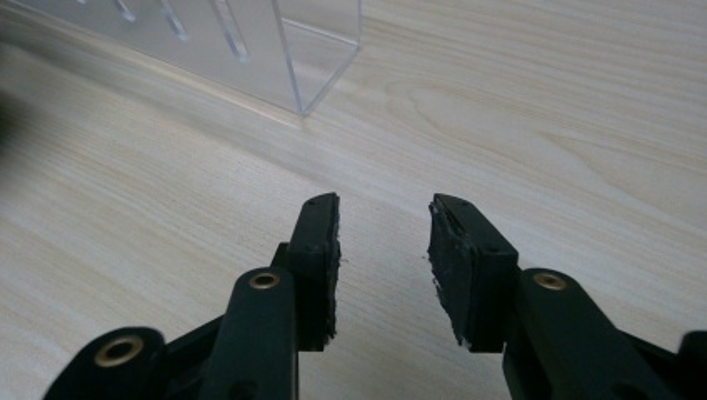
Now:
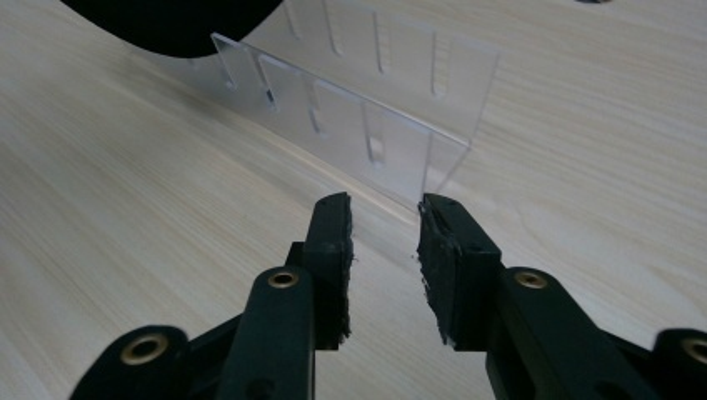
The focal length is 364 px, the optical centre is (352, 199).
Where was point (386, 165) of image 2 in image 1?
[252, 55]
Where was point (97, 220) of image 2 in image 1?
out of view
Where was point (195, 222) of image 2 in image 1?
[50, 156]
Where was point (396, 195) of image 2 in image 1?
[277, 97]
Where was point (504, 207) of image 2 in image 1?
[396, 96]
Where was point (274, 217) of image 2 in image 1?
[144, 138]
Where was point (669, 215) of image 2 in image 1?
[559, 84]
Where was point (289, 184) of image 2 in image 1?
[161, 103]
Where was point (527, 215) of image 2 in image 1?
[420, 101]
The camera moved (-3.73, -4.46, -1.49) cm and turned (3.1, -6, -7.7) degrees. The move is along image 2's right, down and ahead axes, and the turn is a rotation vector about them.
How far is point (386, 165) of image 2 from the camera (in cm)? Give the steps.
In image 1: (252, 55)
Lens distortion: small
With the camera's turn undone = (252, 55) rotated by (-3.1, 6, 7.7) degrees = (311, 71)
Parallax in y = 71 - 165 = -94 px
Pixels from centre = 71 - 199 = -128 px
Depth = (focal length * move down - pixels from centre * move ahead) / parallax = (364 * (-4.46) - (-128) * (-1.49)) / (-94) = (-1623.44 - 190.72) / (-94) = -1814.16 / (-94) = 19.3 cm
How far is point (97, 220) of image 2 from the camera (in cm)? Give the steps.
In image 1: out of view, so can't triangulate
Estimated depth ~ 22.0 cm
